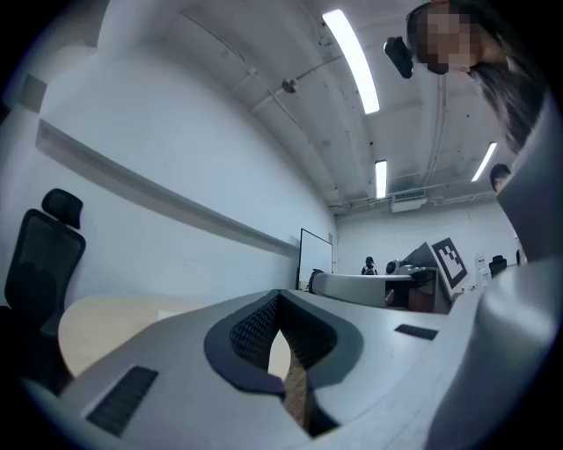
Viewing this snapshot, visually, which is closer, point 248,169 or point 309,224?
point 248,169

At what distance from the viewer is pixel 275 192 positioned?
175.5 centimetres

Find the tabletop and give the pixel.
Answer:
(115, 321)

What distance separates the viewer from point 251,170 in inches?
56.56

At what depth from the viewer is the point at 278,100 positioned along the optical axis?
1.339 metres

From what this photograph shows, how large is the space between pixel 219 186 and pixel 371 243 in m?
4.084

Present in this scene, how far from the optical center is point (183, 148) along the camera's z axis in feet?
2.700

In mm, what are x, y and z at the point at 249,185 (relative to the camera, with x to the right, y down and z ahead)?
(-346, -412, 1374)

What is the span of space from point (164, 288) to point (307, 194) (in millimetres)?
2588

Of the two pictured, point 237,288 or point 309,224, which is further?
point 309,224

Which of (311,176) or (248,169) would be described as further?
(311,176)

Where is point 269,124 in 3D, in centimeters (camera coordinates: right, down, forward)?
(-19.3, -161.2, 183.8)

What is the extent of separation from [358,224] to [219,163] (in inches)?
162.20

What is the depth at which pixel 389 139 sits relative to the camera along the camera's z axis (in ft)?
6.259

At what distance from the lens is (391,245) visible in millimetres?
3139

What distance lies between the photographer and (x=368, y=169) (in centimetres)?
259.4

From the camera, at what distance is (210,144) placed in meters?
1.033

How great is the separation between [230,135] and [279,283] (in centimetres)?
192.1
